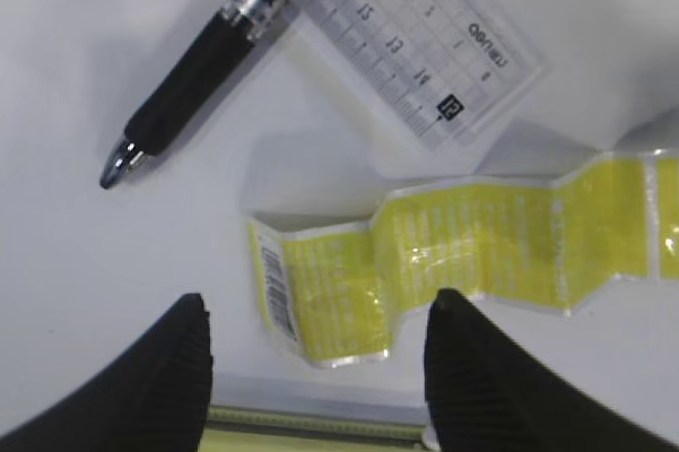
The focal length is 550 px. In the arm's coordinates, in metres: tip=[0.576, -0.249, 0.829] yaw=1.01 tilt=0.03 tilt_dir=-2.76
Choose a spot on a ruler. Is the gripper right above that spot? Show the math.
Ruler: pixel (403, 9)
Spot straight below the gripper: (314, 269)
Offset right in the picture ≈ 0.020 m
Offset up in the picture ≈ 0.060 m
Picture right, in the arm's axes = (cos(yaw), sin(yaw)) = (cos(1.01), sin(1.01)) = (0.532, 0.847)
Picture up, in the arm's axes = (-sin(yaw), cos(yaw)) = (-0.847, 0.532)
Move = offset right · picture right + offset up · picture up = 0.020 · (0.532, 0.847) + 0.060 · (-0.847, 0.532) = (-0.040, 0.049) m
Goal = tip + move = (0.576, -0.249) + (-0.040, 0.049) = (0.536, -0.200) m
Distance to move = √((-0.040)² + 0.049²) = 0.063 m
Lined up (within 0.02 m)? 0.063 ≥ 0.02, so no
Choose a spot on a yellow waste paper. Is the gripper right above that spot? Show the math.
Yellow waste paper: pixel (541, 243)
Spot straight below the gripper: (314, 269)
Offset right in the picture ≈ 0.059 m
Offset up in the picture ≈ 0.003 m
Picture right, in the arm's axes = (cos(yaw), sin(yaw)) = (cos(1.01), sin(1.01)) = (0.532, 0.847)
Picture up, in the arm's axes = (-sin(yaw), cos(yaw)) = (-0.847, 0.532)
Move = offset right · picture right + offset up · picture up = 0.059 · (0.532, 0.847) + 0.003 · (-0.847, 0.532) = (0.029, 0.052) m
Goal = tip + move = (0.576, -0.249) + (0.029, 0.052) = (0.605, -0.197) m
Distance to move = √(0.029² + 0.052²) = 0.060 m
Lined up (within 0.02 m)? 0.060 ≥ 0.02, so no
